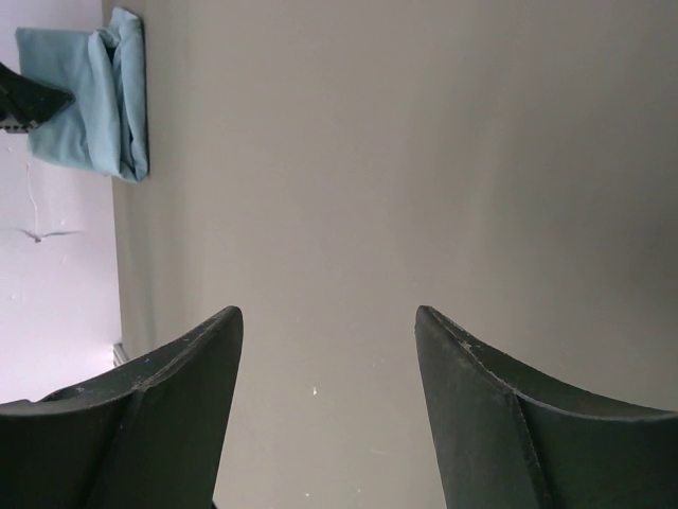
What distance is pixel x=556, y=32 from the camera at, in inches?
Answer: 6.2
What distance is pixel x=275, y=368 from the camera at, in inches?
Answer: 14.4
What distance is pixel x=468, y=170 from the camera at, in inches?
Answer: 7.6
